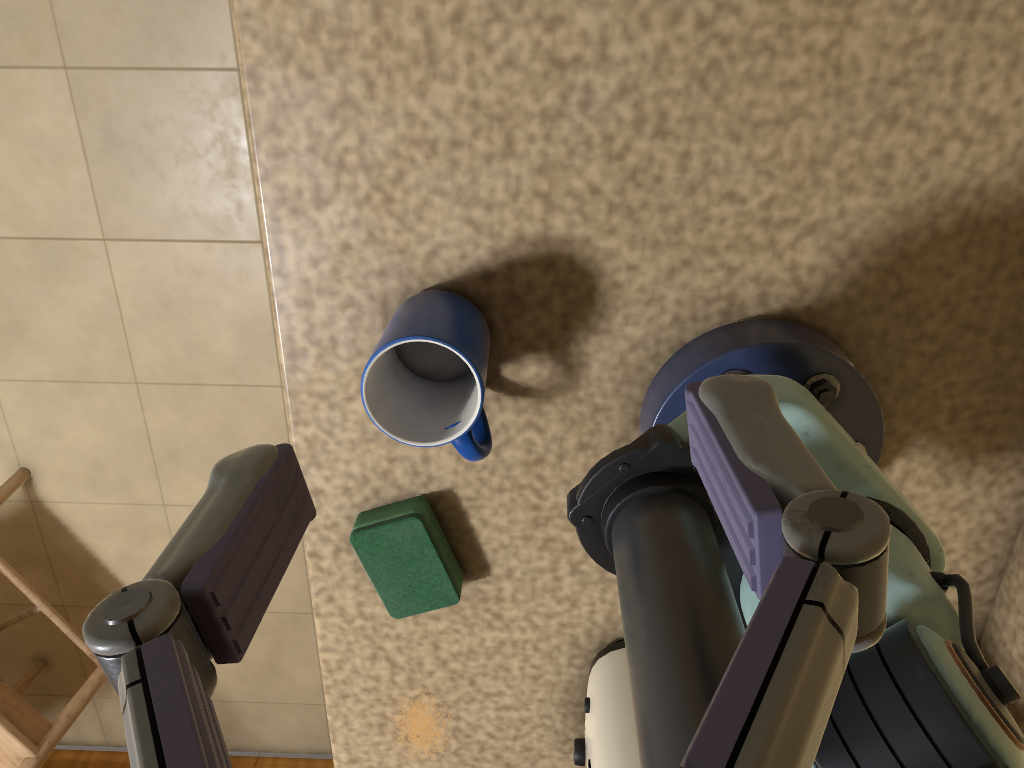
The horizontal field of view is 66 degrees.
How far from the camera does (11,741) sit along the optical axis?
1463 mm

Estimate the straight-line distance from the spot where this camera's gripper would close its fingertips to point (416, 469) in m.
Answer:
0.522

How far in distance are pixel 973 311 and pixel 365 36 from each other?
462mm

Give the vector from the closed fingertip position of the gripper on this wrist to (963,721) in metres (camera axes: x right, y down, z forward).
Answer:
(0.180, 0.117, 0.179)

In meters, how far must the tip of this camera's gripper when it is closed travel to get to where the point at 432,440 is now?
0.397

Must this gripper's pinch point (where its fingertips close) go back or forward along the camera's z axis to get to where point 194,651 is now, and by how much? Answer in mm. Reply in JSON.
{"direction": "back", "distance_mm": 23}

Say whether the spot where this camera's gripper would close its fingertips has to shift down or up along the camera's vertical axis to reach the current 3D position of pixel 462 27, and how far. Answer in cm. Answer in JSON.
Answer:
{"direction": "up", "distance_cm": 24.0}

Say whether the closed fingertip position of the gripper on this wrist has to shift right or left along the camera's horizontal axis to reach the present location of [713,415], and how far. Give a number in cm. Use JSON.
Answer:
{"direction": "right", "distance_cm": 3.4}

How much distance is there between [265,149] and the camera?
53.4cm

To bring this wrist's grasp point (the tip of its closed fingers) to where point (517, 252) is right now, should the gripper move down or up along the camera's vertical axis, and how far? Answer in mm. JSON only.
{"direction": "up", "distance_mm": 109}

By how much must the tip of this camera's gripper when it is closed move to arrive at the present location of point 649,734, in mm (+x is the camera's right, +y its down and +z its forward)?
(54, 112, 157)

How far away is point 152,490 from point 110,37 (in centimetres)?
93.3

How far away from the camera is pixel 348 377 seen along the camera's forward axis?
60.7cm

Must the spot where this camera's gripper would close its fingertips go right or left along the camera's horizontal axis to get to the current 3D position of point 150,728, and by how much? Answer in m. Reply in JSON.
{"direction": "left", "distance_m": 0.035}

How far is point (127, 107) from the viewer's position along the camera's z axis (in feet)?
4.575

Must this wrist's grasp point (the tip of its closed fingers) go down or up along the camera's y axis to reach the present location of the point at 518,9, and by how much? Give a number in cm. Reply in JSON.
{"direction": "up", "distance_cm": 24.9}

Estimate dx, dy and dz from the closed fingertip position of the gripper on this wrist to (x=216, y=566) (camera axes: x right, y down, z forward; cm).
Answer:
(-3.7, 1.0, -2.0)

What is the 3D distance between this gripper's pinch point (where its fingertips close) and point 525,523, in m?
0.543

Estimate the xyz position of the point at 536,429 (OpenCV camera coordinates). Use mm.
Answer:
(19, 36, 622)

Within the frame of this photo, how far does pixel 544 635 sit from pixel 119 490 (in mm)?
1382
